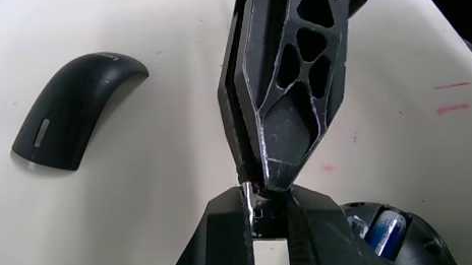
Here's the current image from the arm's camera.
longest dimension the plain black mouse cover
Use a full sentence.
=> The physical length of the plain black mouse cover comes to roughly 9.8 cm.
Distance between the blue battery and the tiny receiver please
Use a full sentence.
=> The blue battery and the tiny receiver sit about 11.0 cm from each other.
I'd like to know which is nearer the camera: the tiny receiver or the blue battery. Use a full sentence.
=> Comparing the tiny receiver and the blue battery, the smaller distance from the camera belongs to the tiny receiver.
